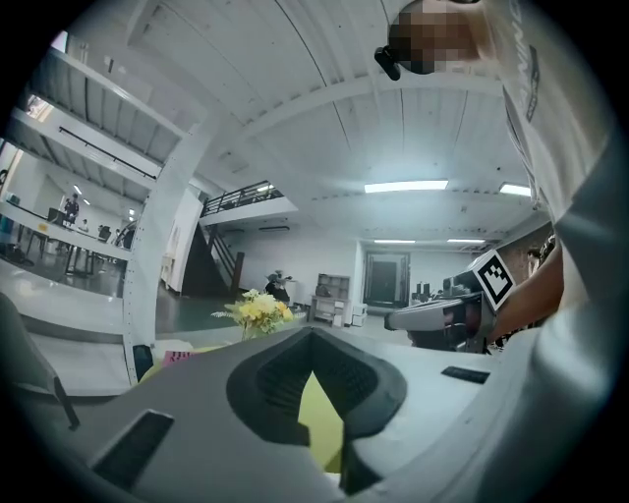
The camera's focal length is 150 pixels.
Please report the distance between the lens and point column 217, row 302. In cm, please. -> 282.3 cm
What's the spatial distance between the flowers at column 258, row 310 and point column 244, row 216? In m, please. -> 4.454 m
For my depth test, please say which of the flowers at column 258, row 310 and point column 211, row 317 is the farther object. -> point column 211, row 317
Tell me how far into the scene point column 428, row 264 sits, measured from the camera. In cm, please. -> 499.9 cm
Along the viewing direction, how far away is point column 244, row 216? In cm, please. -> 419.0 cm
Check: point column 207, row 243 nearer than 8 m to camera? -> yes
